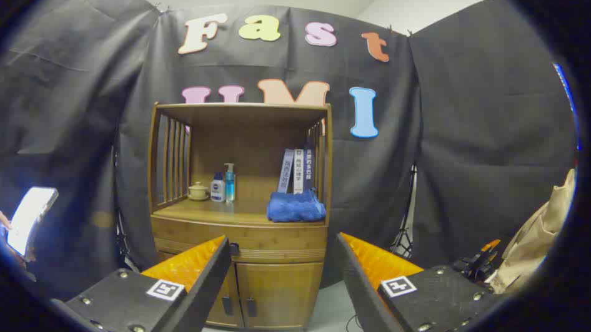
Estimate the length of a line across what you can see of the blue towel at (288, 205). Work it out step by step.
Physical size: about 16.7 cm
Endpoints: (267, 205), (323, 205)
Apparent size = 323 - 267 = 56 px
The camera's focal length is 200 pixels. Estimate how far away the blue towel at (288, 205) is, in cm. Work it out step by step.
Depth = focal length * physical size / apparent size = 200 * 16.7 / 56 = 59.6 cm
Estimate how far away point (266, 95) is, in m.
0.941
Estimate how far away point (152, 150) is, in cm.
55.0
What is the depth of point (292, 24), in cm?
95.4
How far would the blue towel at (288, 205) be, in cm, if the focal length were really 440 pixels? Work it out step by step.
Depth = focal length * physical size / apparent size = 440 * 16.7 / 56 = 131.2 cm
